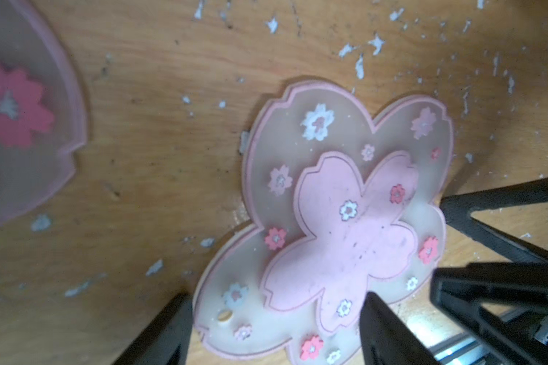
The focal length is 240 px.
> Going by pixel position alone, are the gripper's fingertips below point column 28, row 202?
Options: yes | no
yes
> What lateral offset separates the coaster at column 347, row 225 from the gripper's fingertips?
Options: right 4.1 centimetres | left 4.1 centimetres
right 4.1 centimetres
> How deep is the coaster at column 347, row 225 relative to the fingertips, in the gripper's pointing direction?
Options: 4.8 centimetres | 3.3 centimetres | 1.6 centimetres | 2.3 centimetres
3.3 centimetres
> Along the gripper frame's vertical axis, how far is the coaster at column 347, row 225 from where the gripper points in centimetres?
Up 0.8 centimetres.
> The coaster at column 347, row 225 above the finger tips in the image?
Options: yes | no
yes
